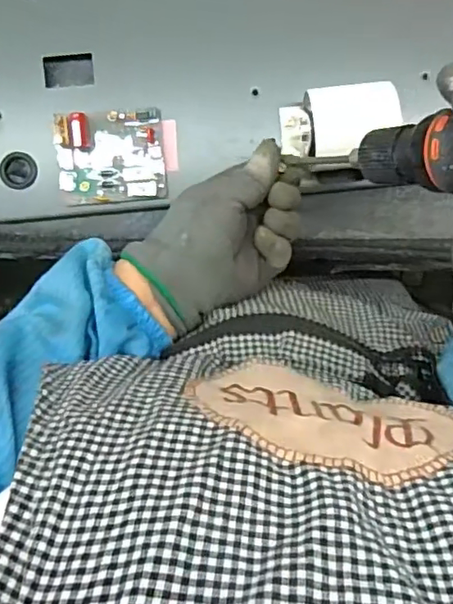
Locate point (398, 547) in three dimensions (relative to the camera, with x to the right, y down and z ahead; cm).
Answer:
(5.5, 7.6, 18.9)

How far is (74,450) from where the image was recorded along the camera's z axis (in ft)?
0.692

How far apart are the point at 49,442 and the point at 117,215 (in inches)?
11.17

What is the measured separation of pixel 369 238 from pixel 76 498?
35.0 centimetres

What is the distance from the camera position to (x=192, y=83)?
0.452 metres

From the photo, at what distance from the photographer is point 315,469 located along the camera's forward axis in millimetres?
207

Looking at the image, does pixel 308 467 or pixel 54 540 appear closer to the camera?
pixel 54 540

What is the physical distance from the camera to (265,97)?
0.448 m

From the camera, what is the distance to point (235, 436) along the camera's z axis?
21.4 centimetres

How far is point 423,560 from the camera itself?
0.611ft

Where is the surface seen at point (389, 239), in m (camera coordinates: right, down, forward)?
(0.139, -0.054, 0.477)

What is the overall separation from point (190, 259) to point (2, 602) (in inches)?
8.90

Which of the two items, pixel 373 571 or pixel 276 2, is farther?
pixel 276 2

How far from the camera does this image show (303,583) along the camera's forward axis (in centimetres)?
17.1

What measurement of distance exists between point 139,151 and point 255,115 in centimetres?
9.8

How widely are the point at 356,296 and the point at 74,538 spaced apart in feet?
1.376

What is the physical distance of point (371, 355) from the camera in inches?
14.44

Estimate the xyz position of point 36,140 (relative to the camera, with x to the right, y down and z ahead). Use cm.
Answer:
(-15.2, -13.1, 45.3)

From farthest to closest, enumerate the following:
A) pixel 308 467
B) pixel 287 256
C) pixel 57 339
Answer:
pixel 287 256 → pixel 57 339 → pixel 308 467

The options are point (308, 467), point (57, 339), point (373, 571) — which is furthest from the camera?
point (57, 339)

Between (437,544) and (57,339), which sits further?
(57,339)

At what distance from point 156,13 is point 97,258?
227 mm

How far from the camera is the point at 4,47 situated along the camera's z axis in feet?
1.456
